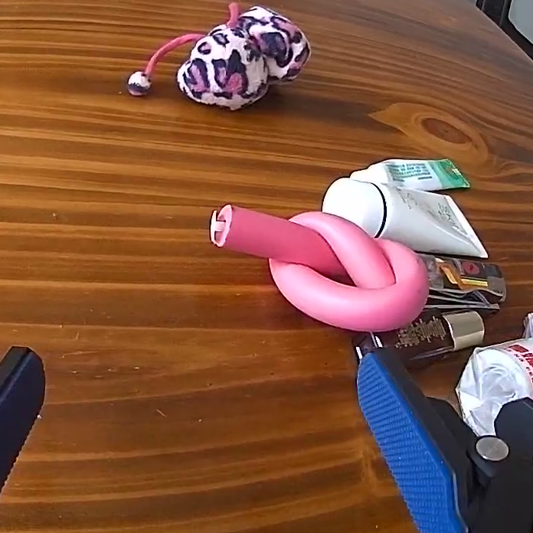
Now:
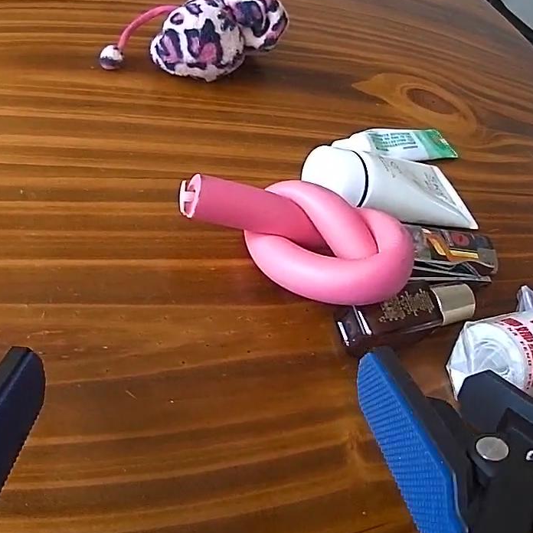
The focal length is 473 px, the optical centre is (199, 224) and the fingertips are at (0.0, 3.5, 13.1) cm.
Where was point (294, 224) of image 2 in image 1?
[317, 253]
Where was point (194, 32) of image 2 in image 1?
[221, 62]
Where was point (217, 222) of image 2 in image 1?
[244, 251]
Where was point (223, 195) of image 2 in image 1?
[250, 225]
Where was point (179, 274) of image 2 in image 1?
[206, 299]
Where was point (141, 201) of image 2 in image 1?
[169, 228]
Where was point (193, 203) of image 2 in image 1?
[223, 233]
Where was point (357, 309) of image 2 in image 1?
[374, 335]
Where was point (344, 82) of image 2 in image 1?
[361, 111]
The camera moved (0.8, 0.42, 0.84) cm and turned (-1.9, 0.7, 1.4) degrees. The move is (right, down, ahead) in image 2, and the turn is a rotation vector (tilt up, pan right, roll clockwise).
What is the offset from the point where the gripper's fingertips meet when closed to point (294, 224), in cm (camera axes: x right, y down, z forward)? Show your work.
Match in image 1: (317, 253)
Lens distortion: too large to triangulate
Depth ~ 16.5 cm
Right of the camera = (x - centre x) * depth / focal length = (294 - 199) * 16.5 / 473 = 3.3 cm
Down from the camera = (y - centre y) * depth / focal length = (224 - 224) * 16.5 / 473 = 0.0 cm
From the fingertips = (right, down, depth) - fingertips = (3.3, 0.0, 16.5) - (0.0, 3.5, 13.1) = (3.3, -3.5, 3.4) cm
Between the fingers? no
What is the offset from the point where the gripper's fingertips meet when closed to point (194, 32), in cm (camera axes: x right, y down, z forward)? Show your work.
Match in image 1: (221, 62)
Lens distortion: large, but it mostly cancels out here
Without the rotation = (221, 62) rotated by (1.9, -0.7, -1.4) degrees = (211, 44)
Parallax in x = 211 - 194 = 17 px
Pixels from centre = 211 - 199 = 12 px
Depth = (focal length * move right - pixels from centre * move ahead) / parallax = (473 * 0.8 - 12 * 0.84) / 17 = (378.4 - 10.08) / 17 = 368.32 / 17 = 21.7 cm
Right of the camera ~ -0.3 cm
Down from the camera ~ -9.3 cm
From the fingertips = (right, down, depth) - fingertips = (-0.3, -9.3, 21.7) - (0.0, 3.5, 13.1) = (-0.3, -12.8, 8.6) cm
Between the fingers? no
